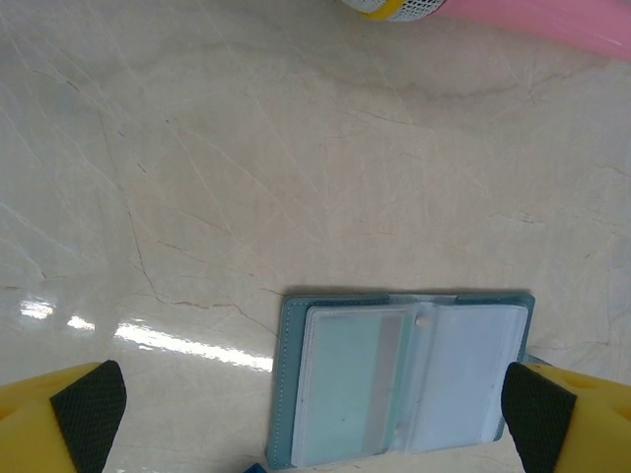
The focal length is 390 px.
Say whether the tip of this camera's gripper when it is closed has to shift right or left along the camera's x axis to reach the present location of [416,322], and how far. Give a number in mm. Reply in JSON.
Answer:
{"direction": "right", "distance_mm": 57}

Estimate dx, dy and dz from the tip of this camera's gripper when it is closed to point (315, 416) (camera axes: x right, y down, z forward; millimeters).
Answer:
(2, 60, 112)

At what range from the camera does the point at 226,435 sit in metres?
0.208

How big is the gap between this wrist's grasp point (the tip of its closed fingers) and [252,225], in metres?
0.103

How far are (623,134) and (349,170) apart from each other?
0.173 m

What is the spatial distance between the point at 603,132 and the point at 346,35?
165 mm

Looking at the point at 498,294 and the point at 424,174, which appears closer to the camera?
the point at 424,174

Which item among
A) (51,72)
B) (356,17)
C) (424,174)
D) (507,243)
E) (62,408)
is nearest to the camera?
(62,408)

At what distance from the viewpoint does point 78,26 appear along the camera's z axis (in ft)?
0.478

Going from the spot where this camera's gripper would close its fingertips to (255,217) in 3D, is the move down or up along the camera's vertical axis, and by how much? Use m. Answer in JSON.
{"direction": "up", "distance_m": 0.045}

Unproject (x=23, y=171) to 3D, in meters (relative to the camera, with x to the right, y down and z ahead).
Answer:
(-0.114, -0.026, 0.153)

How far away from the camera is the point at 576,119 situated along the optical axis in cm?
21.5

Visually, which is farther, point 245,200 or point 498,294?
point 498,294

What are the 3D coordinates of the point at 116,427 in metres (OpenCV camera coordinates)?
(-0.045, 0.045, 0.090)

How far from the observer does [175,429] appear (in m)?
0.199

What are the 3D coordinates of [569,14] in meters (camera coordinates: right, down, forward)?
(0.113, -0.097, 0.167)

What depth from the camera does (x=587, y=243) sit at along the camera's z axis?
241mm

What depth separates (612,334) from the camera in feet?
0.881

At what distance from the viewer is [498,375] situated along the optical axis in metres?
0.235

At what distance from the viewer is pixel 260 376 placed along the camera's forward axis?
20.4 centimetres

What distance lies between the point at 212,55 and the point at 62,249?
10.4 centimetres

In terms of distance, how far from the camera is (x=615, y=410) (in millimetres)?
67

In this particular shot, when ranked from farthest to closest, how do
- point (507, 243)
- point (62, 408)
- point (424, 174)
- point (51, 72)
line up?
point (507, 243) → point (424, 174) → point (51, 72) → point (62, 408)

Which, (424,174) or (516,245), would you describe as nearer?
(424,174)

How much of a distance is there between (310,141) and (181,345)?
116 mm

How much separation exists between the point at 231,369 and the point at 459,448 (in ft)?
0.559
